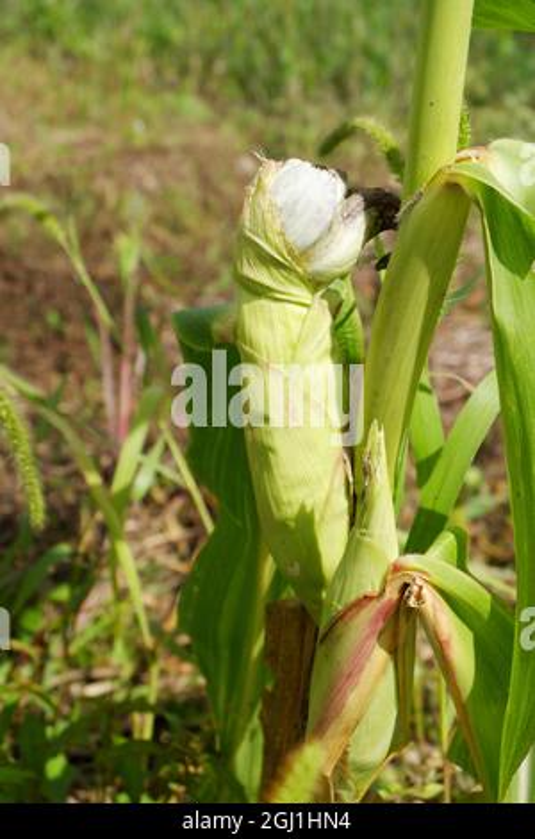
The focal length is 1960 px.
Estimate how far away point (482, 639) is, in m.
0.792
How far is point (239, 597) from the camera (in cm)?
95.2
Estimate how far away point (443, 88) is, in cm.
77.1
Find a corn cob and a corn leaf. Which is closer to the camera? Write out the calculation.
Corn cob: at (304, 340), depth ≈ 79.5 cm
Corn leaf: at (225, 568), depth ≈ 95.0 cm
Compare the depths: 79.5 < 95.0
Closer to the camera: corn cob
